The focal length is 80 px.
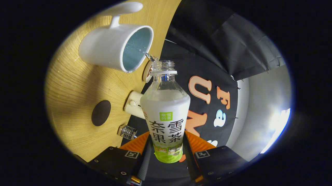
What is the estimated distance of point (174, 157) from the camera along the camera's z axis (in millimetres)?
113

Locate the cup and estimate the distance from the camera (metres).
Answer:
(116,46), 0.040 metres

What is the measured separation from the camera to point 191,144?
0.301 feet

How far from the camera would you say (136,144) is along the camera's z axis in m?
0.091

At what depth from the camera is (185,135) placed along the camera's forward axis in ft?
0.389

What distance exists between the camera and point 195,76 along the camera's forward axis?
82.4 centimetres

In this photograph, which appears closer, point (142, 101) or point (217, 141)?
point (142, 101)

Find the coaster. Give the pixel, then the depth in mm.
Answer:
(101,113), 183 mm

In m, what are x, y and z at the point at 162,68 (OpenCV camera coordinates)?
(-0.006, -0.034, 0.087)

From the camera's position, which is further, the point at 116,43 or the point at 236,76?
the point at 236,76

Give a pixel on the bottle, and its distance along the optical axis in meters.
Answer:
(166, 113), 0.080 meters

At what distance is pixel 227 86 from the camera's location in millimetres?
1003

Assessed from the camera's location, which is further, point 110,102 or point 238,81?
point 238,81

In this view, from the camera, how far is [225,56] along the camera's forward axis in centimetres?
78.4

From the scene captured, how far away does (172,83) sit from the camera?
9.1cm

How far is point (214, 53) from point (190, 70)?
45.7 centimetres

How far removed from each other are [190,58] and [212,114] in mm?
741

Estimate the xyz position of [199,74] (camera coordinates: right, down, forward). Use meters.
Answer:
(0.335, -0.274, 0.847)

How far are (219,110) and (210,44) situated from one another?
2.856 ft

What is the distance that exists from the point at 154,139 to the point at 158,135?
17mm
